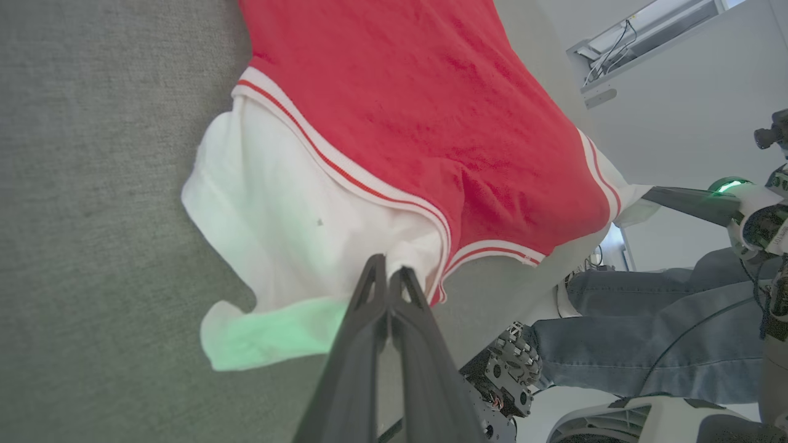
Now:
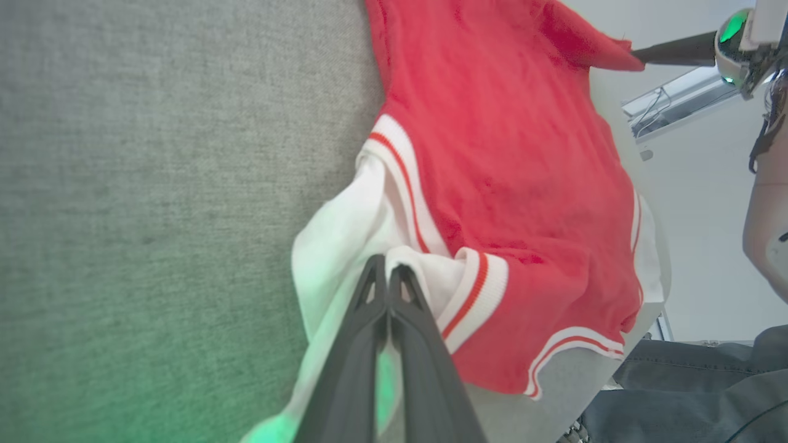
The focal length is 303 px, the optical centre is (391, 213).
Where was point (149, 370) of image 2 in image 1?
[131, 280]
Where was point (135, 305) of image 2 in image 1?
[117, 243]
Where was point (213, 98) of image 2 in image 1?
[150, 105]
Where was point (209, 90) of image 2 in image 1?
[145, 100]
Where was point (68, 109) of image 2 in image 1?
[54, 125]
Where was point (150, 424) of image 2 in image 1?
[136, 311]
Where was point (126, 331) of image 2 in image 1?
[114, 258]
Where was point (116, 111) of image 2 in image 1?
[85, 123]
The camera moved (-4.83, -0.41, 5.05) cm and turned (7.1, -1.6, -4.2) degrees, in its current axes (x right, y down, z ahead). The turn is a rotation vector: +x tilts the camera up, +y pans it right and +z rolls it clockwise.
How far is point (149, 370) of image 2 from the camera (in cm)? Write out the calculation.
Match in image 1: (131, 280)
Lens distortion: too large to triangulate
Depth ≈ 7.4 cm
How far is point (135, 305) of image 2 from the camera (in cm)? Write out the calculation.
Match in image 1: (117, 243)
Lens distortion: too large to triangulate
Depth ≈ 7.5 cm
